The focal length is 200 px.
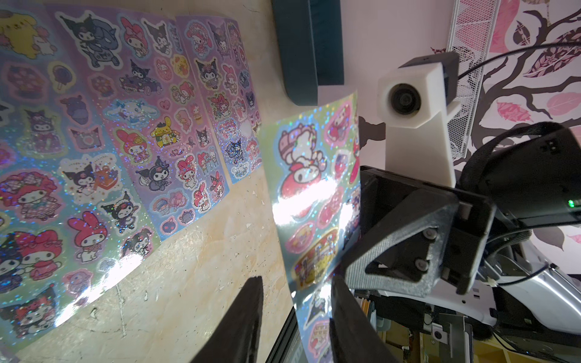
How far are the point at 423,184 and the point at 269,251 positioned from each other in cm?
25.9

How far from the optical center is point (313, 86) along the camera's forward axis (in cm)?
31.5

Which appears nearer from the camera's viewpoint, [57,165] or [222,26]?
[57,165]

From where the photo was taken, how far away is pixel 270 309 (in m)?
0.348

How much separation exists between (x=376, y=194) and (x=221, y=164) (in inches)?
6.66

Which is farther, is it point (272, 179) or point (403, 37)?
point (403, 37)

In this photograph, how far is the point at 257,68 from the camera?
287 millimetres

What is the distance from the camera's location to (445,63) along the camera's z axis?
12.1 cm

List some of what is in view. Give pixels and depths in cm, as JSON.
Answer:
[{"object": "beige worktop", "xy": [204, 283], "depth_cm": 22.5}]

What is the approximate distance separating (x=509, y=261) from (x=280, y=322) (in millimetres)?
349

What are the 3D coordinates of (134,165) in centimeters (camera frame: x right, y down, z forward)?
(-12.5, -0.6, 16.0)

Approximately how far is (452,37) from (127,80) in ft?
2.256

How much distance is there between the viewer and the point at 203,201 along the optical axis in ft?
0.696

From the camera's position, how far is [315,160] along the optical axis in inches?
2.94

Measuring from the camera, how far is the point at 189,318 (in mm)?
211

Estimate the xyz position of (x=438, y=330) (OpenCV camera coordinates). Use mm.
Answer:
(549, 552, 763)

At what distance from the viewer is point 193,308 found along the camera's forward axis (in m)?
0.214

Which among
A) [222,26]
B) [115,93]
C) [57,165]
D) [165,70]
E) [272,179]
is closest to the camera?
[272,179]
